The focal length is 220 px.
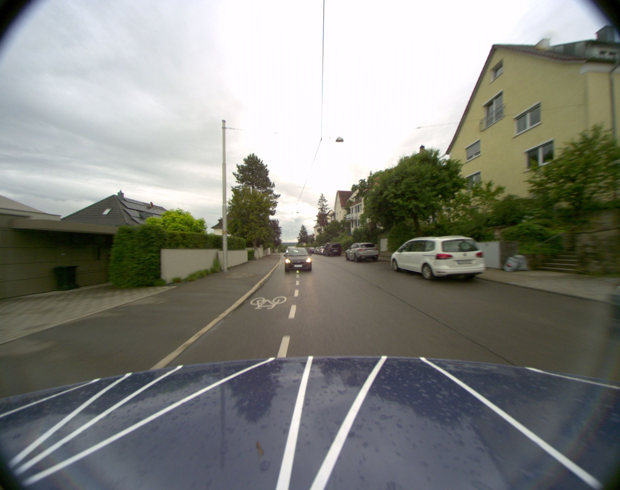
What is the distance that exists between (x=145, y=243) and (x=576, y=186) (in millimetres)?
18595

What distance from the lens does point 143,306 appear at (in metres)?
5.76

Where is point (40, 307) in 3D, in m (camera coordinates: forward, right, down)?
(6.10, -7.59, 1.67)

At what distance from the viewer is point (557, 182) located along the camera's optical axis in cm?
1128

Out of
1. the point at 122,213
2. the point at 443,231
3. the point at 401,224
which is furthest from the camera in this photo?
the point at 122,213

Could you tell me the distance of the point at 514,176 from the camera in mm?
16004

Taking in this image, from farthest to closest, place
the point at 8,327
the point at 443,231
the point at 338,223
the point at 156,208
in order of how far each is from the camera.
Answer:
the point at 338,223, the point at 156,208, the point at 443,231, the point at 8,327

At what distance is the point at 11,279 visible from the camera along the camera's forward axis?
22.9 ft

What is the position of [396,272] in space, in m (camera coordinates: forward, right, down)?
(11.21, 4.39, 1.30)

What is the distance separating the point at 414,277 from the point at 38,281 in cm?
1415

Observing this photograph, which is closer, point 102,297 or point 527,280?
point 102,297

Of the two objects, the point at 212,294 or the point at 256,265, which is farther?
the point at 256,265

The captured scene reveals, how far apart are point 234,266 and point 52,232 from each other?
32.0 ft

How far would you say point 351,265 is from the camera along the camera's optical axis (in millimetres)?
15606

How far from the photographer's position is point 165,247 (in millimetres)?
8885

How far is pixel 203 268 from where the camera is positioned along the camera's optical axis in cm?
1177

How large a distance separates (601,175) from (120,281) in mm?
20356

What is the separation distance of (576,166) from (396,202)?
8517 millimetres

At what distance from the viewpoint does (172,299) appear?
650 cm

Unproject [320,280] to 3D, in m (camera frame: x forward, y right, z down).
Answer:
(10.07, 0.41, 1.51)

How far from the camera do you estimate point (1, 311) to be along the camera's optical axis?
583 cm

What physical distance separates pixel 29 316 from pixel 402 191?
734 inches

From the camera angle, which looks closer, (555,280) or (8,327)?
(8,327)
